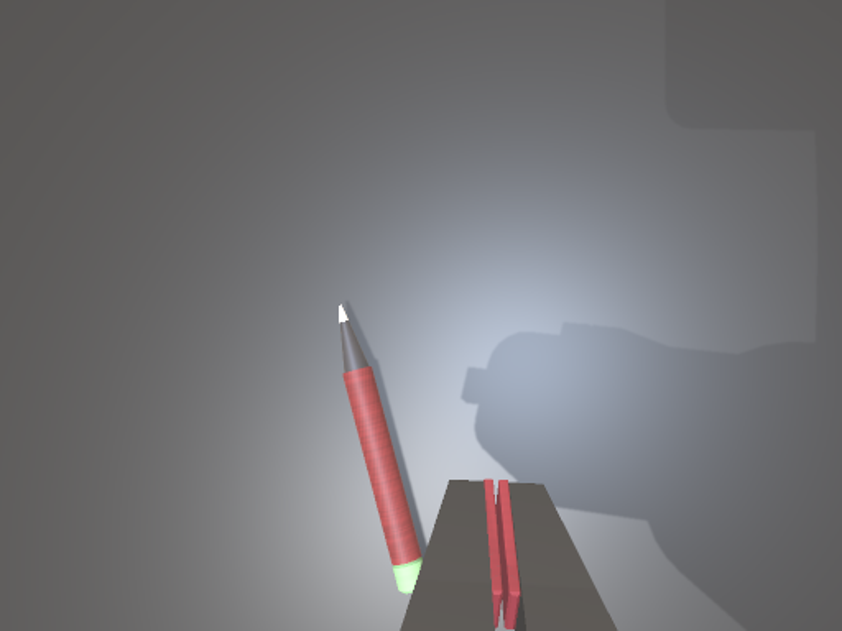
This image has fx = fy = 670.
sideways move to pixel [642, 181]:
0.051 meters right
fingers to the pen forward along the gripper's axis:
0.068 meters
gripper line to pixel [614, 608], vertical (wrist cam):
0.088 meters down
